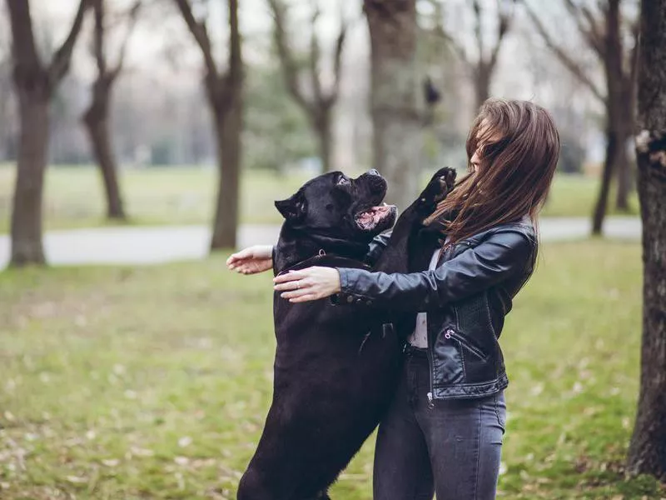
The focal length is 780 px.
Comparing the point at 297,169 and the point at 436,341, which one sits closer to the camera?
the point at 436,341

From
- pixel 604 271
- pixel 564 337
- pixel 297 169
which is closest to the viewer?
pixel 564 337

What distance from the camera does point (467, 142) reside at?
3.05 meters

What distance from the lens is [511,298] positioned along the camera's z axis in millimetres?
2967

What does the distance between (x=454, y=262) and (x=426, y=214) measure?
0.47m

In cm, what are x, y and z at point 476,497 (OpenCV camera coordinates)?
(51, 88, 279)

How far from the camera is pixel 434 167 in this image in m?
41.2

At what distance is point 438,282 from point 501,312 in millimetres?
356

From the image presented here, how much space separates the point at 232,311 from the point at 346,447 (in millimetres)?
8362

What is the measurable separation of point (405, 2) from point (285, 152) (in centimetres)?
3167

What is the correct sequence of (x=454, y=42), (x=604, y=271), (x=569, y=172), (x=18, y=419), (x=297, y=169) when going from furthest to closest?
1. (x=569, y=172)
2. (x=297, y=169)
3. (x=454, y=42)
4. (x=604, y=271)
5. (x=18, y=419)

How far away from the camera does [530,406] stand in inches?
271

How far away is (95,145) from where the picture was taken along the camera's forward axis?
82.9 feet

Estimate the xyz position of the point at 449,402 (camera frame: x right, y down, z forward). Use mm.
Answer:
(416, 543, 2779)

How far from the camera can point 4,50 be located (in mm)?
41062

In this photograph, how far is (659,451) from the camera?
4.64 m

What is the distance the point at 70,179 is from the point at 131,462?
131 feet

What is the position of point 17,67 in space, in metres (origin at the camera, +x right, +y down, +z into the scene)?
(-5.95, -3.43, 14.72)

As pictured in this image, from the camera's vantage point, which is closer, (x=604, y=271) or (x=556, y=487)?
(x=556, y=487)

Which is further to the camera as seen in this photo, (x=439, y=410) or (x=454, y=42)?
(x=454, y=42)

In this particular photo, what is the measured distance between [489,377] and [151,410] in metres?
4.88

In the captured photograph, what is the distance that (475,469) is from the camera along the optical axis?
2.78m

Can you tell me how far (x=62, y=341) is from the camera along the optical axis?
30.9 ft
